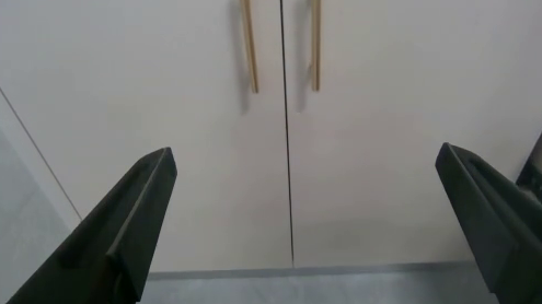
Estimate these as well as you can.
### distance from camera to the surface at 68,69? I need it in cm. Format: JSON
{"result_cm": 48.2}

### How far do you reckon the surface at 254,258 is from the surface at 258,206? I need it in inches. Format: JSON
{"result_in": 6.4}

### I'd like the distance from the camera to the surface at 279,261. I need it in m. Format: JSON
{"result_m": 0.755}

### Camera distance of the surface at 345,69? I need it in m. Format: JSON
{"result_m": 0.477}

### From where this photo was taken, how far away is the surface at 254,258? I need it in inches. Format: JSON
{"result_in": 29.3}

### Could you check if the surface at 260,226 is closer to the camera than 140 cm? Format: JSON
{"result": true}

